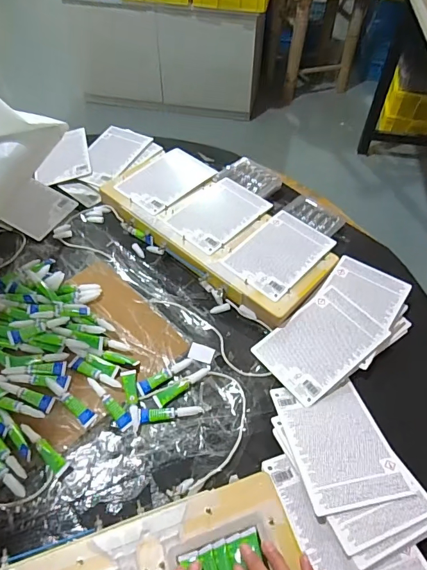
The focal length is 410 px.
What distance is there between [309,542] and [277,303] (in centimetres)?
30.3

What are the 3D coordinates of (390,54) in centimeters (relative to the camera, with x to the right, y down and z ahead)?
(82.5, -107.0, 192.5)

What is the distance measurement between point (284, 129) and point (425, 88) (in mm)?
729

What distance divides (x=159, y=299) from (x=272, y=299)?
178 mm

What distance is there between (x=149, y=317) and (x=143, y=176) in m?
0.304

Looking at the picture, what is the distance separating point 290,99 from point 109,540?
2.693 metres

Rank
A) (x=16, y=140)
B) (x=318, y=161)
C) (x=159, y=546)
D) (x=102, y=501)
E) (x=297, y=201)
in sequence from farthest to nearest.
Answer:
(x=318, y=161) → (x=297, y=201) → (x=16, y=140) → (x=102, y=501) → (x=159, y=546)

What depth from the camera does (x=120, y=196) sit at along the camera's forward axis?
2.462 feet

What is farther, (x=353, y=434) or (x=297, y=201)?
(x=297, y=201)

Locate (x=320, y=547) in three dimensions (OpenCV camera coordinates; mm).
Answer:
(112, 273, 430)

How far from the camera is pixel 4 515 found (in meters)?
0.464

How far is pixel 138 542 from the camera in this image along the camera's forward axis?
42.0 centimetres

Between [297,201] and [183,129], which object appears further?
[183,129]

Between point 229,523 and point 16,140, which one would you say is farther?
point 16,140

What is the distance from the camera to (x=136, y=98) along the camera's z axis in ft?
8.132

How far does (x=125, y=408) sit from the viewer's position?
53.6 cm

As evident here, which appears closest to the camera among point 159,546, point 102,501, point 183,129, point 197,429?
point 159,546

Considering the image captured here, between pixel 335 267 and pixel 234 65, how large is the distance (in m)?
1.903

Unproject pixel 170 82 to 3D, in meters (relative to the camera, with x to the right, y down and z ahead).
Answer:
(-0.247, -1.153, 2.356)

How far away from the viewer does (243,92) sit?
2.292 m

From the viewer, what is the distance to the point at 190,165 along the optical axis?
0.810 metres

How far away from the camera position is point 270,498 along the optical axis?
0.457m

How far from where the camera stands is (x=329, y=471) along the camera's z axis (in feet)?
1.558
